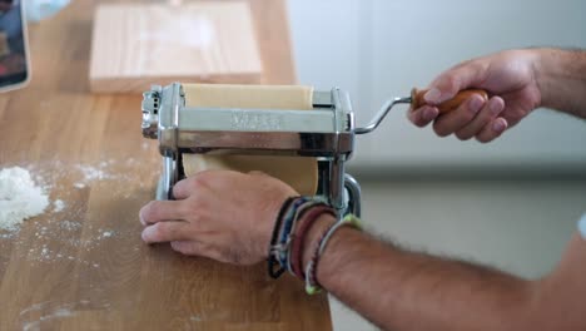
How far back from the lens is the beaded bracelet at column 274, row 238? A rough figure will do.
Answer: ~45 inches
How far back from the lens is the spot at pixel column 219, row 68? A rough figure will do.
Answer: ~58 inches
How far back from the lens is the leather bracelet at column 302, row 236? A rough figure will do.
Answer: ~45 inches
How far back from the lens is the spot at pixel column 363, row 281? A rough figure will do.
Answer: ~44 inches
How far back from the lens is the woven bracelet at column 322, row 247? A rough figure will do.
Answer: ~44 inches
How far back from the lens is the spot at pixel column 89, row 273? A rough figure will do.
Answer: ~46 inches
